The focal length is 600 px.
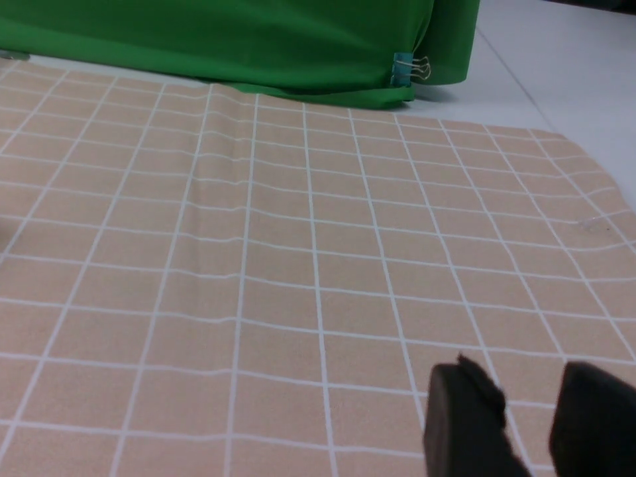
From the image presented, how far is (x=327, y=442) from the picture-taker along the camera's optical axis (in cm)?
27.9

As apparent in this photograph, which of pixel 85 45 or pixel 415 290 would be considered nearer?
pixel 415 290

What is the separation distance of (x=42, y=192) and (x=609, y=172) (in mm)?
498

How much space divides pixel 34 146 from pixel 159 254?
17.3cm

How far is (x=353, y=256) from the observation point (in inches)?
16.02

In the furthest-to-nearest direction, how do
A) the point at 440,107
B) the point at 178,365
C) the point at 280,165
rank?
the point at 440,107 → the point at 280,165 → the point at 178,365

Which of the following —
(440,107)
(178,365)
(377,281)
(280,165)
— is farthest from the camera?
(440,107)

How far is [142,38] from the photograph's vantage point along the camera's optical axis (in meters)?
0.611

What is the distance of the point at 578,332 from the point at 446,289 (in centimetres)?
8.2

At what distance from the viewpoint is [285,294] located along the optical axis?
1.193 ft

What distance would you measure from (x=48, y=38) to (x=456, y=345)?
20.33 inches

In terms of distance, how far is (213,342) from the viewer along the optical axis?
0.321 meters

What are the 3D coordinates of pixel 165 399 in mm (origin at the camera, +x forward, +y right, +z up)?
(285, -73, -78)

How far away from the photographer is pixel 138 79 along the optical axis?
61.4cm

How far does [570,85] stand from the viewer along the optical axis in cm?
79.6

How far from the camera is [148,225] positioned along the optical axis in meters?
0.398

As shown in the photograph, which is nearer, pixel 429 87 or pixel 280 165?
pixel 280 165

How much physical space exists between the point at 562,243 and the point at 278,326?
0.244 m

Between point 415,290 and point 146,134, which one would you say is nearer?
point 415,290

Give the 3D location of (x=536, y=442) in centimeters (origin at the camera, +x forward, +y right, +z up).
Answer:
(29.9, 10.7, -10.0)

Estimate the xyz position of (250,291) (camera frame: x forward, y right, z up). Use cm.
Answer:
(35.9, -4.0, -3.2)

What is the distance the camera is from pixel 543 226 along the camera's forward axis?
0.479 m

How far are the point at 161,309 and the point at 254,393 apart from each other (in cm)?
7.9
